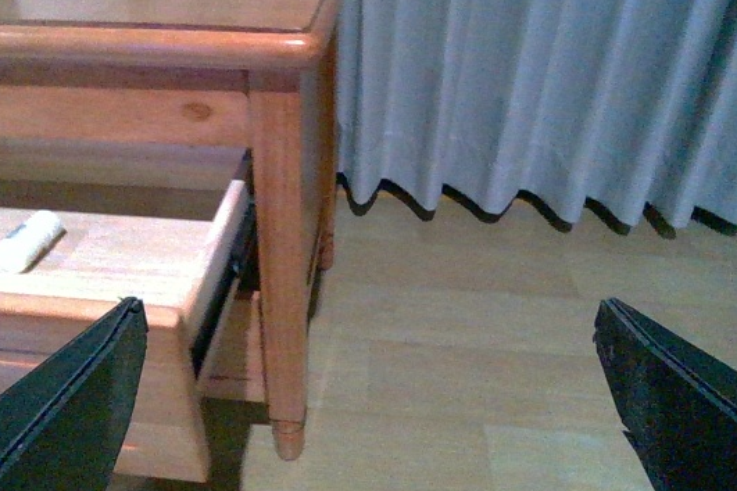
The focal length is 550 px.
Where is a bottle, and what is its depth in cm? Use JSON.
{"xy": [27, 239], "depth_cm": 44.1}
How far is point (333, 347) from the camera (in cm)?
80.2
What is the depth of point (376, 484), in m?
0.621
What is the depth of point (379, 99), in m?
0.997
